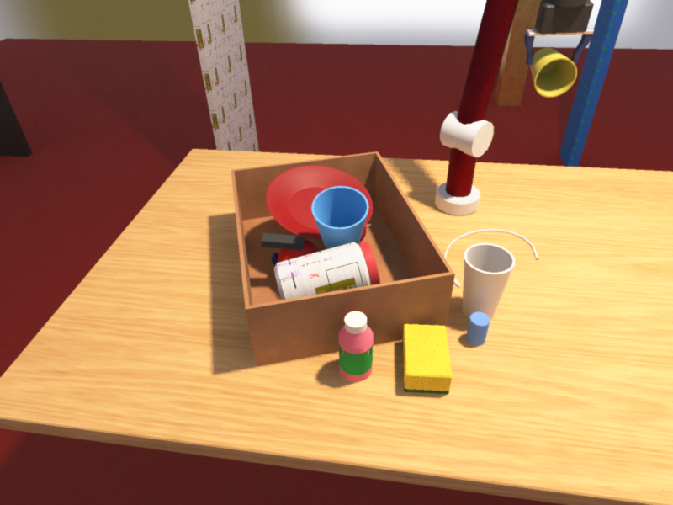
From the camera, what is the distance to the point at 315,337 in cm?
72.9

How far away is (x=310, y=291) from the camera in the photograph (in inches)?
28.12

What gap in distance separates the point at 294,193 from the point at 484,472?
0.561 meters

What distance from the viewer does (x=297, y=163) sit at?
99.1cm

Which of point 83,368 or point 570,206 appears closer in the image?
point 83,368

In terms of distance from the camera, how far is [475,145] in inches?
37.06

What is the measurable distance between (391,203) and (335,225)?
16.2 cm

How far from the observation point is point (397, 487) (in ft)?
4.682

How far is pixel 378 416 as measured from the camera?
2.192 feet

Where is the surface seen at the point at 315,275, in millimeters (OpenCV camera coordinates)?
(-30, 33, 715)

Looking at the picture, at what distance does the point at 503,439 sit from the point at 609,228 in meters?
0.566

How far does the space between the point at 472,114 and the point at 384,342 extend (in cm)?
46.6

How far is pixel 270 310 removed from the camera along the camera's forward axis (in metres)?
0.677

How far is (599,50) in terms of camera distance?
246.8 centimetres

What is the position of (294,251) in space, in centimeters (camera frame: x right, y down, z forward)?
(-7.0, -0.2, 83.0)

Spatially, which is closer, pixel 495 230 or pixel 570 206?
pixel 495 230

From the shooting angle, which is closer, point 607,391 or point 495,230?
point 607,391

